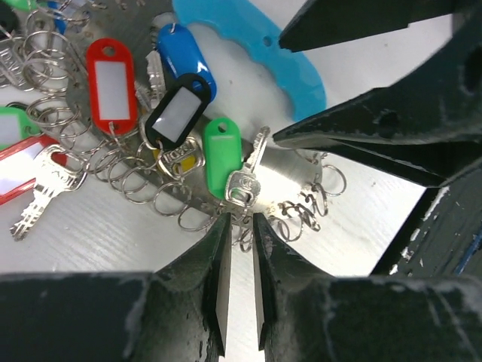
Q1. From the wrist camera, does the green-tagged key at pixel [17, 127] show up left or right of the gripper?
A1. Left, I think.

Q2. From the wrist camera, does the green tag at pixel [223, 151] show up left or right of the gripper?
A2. Left, I think.

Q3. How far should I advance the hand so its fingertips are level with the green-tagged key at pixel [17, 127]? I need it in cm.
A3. 3.1 cm along the approach axis.

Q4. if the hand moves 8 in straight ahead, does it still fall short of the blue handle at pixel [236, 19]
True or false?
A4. false

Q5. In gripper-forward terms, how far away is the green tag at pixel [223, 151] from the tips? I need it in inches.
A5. 1.7 in more.

